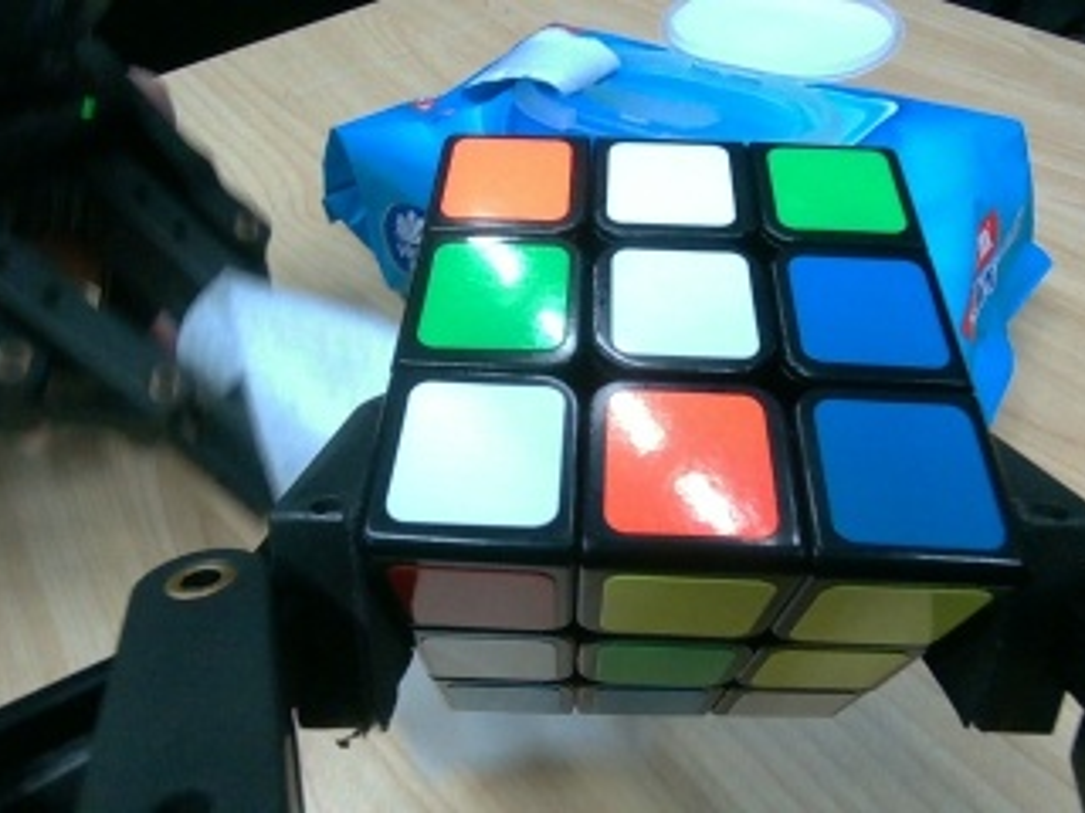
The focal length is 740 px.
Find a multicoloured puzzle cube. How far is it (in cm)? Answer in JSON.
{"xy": [689, 513], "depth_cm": 5.6}
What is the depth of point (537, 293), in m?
0.068
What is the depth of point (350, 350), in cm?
13.8
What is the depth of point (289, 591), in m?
0.063
